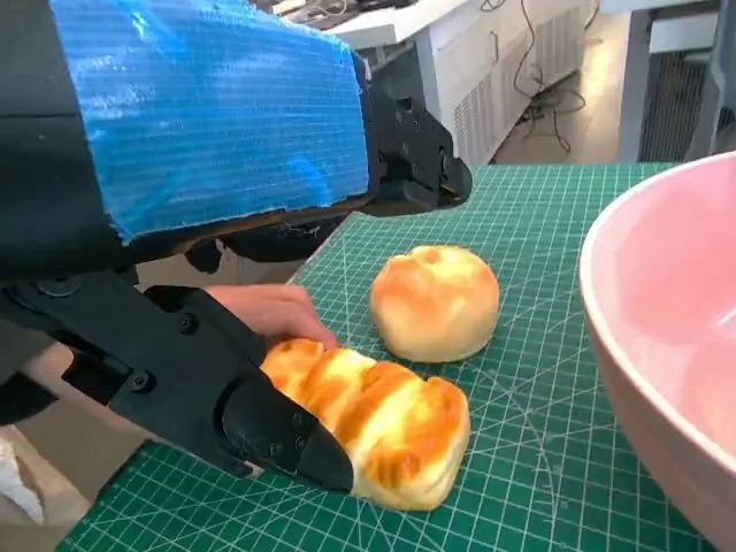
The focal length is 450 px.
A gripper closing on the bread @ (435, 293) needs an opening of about 7.0 centimetres.
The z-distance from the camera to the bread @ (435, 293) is 23.4 centimetres.
